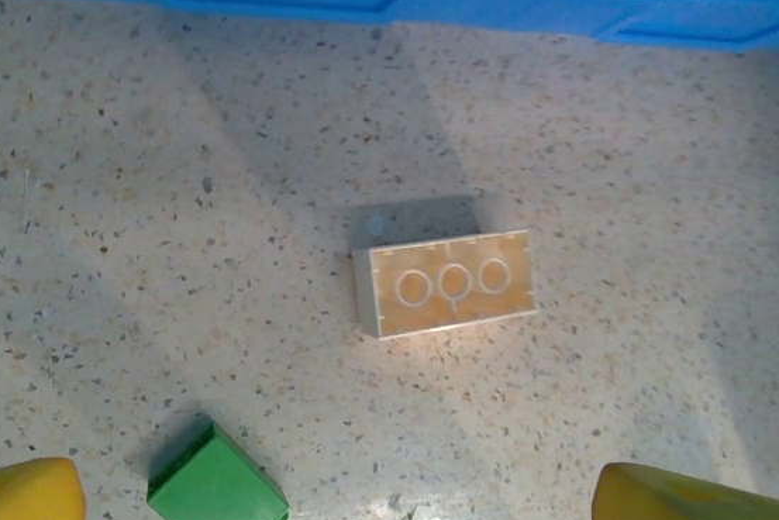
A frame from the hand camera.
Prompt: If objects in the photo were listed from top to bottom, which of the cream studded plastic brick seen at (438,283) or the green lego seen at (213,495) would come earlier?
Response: the cream studded plastic brick

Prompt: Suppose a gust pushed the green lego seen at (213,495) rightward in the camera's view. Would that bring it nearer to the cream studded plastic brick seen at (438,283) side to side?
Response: yes

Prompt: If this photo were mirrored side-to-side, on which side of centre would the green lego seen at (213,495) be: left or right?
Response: right

